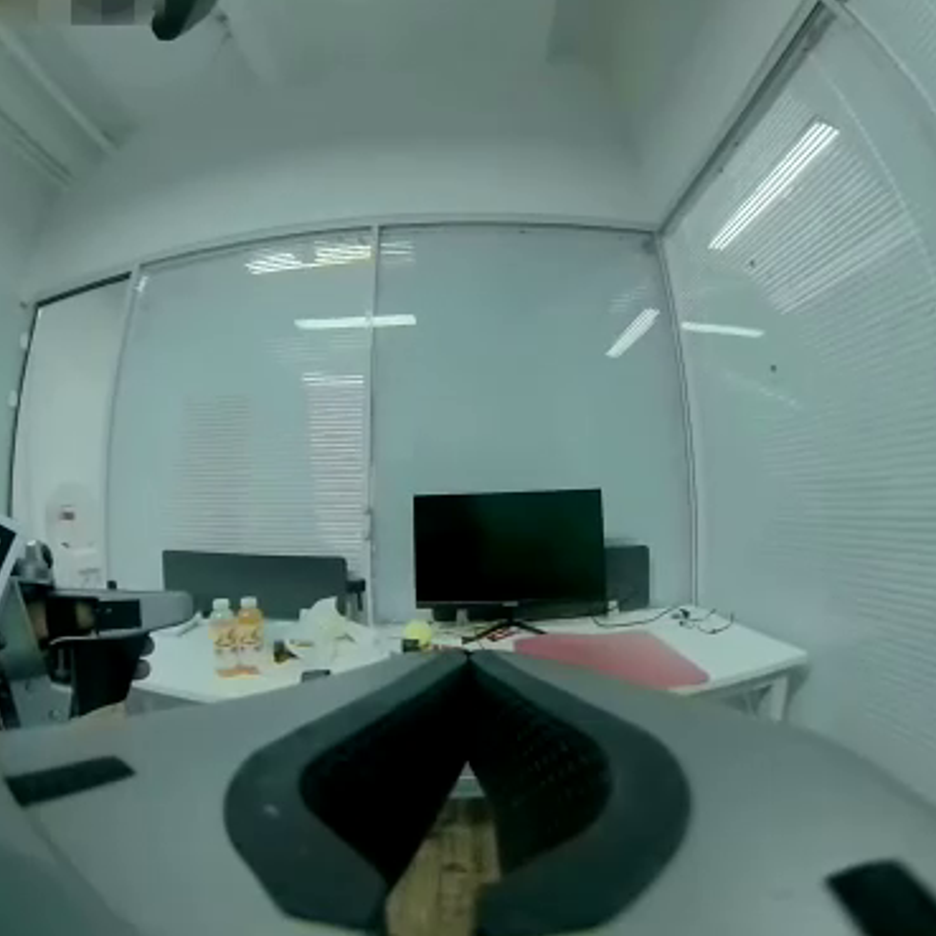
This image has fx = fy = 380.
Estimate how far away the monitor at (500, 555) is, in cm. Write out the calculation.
Real span ≈ 61.7 cm
Endpoints: (413, 559), (603, 552)
Span in pixels = √((603 - 413)² + (559 - 552)²) = 190 px
Depth = focal length · real span / span in pixels = 380 · 61.7 / 190 = 123.4 cm
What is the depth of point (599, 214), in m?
1.521
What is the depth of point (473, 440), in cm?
141.6
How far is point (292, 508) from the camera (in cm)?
138.4
